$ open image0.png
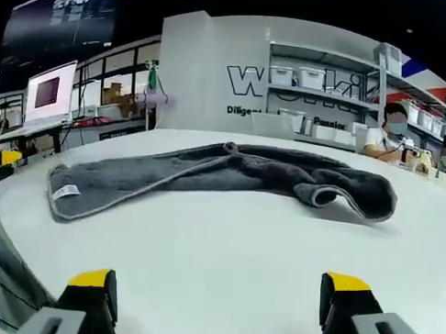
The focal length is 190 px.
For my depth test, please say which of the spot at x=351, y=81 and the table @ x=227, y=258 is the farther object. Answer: The spot at x=351, y=81 is further.
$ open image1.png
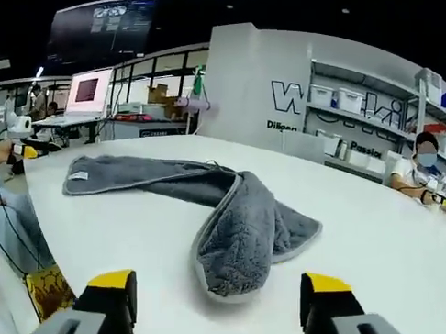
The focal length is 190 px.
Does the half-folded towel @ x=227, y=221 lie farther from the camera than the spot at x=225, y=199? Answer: No.
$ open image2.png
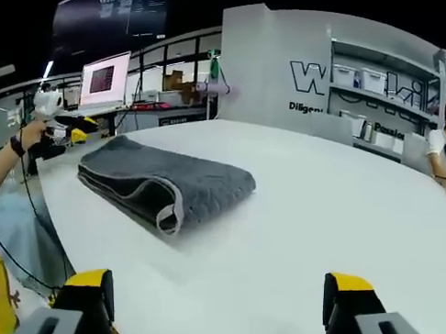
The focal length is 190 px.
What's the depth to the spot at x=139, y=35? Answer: About 61.6 centimeters from the camera.
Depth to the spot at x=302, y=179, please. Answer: The depth is 41.2 centimeters.
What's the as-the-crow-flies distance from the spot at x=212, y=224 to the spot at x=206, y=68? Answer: Estimated: 402.6 centimeters.
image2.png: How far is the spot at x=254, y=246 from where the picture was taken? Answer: About 20.6 centimeters from the camera.
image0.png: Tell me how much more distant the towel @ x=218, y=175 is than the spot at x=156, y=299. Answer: Something like 23.3 centimeters.
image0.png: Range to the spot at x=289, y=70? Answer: It's about 199.7 centimeters away.
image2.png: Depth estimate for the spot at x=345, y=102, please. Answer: I'd say 214.1 centimeters.
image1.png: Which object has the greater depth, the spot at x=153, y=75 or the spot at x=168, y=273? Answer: The spot at x=153, y=75, it's more distant.
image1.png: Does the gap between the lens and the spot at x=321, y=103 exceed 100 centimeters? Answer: Yes.
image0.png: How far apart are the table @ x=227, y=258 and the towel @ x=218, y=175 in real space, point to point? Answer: Around 19.1 centimeters.
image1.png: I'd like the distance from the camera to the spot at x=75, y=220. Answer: It's about 23.2 centimeters away.
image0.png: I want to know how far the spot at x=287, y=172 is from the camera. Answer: Maybe 33.0 centimeters.
